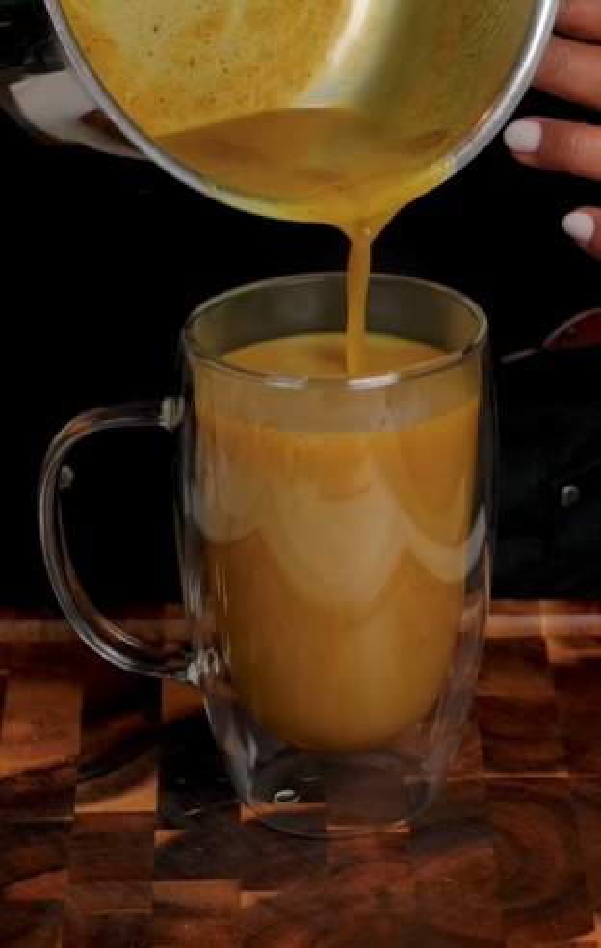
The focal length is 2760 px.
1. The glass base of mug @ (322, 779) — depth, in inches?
Around 30.9 in
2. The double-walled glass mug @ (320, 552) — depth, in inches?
Around 28.9 in
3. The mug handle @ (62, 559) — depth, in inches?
Around 30.0 in
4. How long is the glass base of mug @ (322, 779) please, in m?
Around 0.060 m
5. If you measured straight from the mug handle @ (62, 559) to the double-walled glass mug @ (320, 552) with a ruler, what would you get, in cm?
Around 7.7 cm
